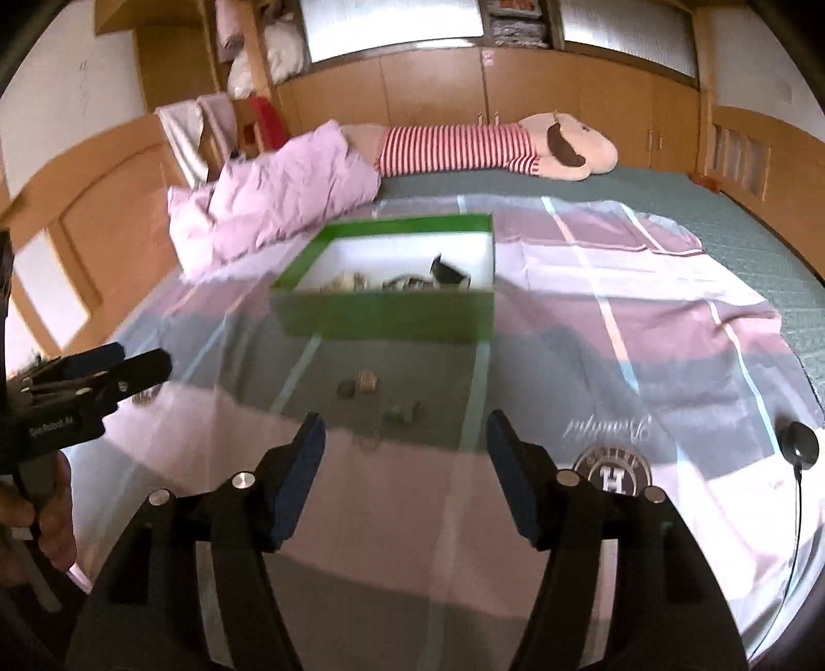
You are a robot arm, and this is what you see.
Write the position of the plush toy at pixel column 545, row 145 relative to the camera as x, y, z, in cm, using the axes x right, y down, z forward. Answer: 42.4, -58.4, 78.4
